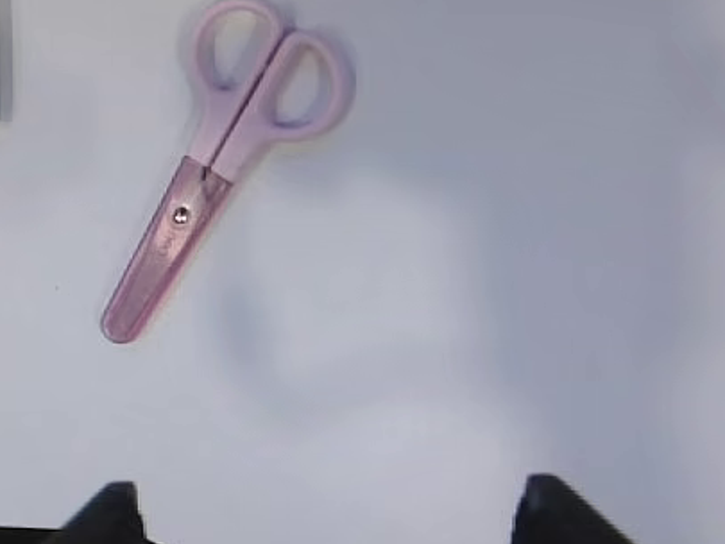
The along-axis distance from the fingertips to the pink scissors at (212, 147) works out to 18.4 cm.
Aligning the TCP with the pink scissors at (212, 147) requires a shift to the left.
